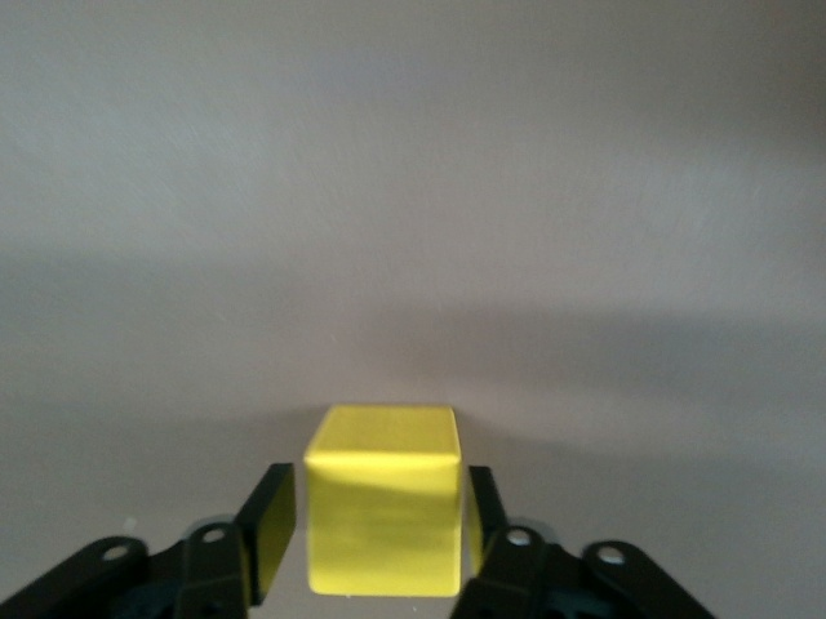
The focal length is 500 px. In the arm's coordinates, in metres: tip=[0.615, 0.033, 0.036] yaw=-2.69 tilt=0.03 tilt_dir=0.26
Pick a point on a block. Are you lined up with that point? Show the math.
Block: at (386, 517)
Spot straight below the gripper: (383, 493)
Offset right in the image: about 0.002 m
Offset up in the image: about -0.002 m
Image right, in the arm's axes = (cos(yaw), sin(yaw)) = (cos(-2.69), sin(-2.69)) = (-0.900, -0.436)
Image up, in the arm's axes = (-sin(yaw), cos(yaw)) = (0.436, -0.900)
Move = offset right * image right + offset up * image up = 0.002 * (-0.900, -0.436) + (-0.002) * (0.436, -0.900) = (-0.003, 0.001) m
Goal = tip + move = (0.615, 0.033) + (-0.003, 0.001) = (0.612, 0.034) m
Distance to move = sqrt((-0.003)^2 + 0.001^2) = 0.003 m
Lined up (within 0.02 m)? 0.003 < 0.02, so yes
